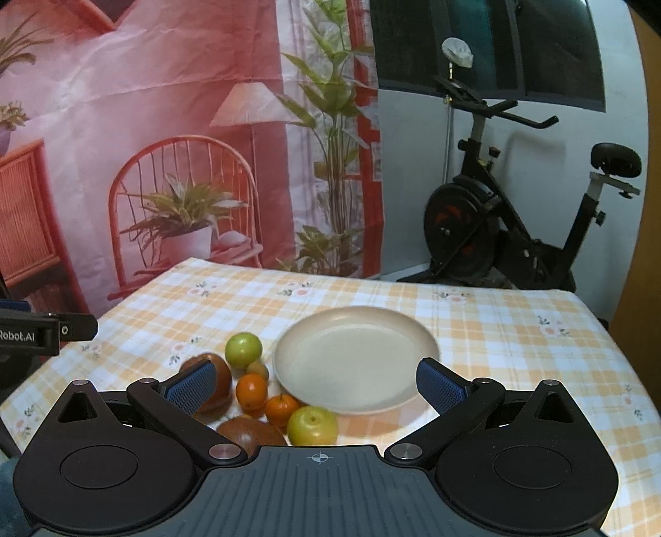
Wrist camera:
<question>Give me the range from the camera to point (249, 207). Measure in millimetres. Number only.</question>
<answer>825</answer>
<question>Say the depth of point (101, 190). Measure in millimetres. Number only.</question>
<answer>565</answer>
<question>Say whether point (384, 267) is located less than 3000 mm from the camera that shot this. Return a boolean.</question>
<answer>True</answer>
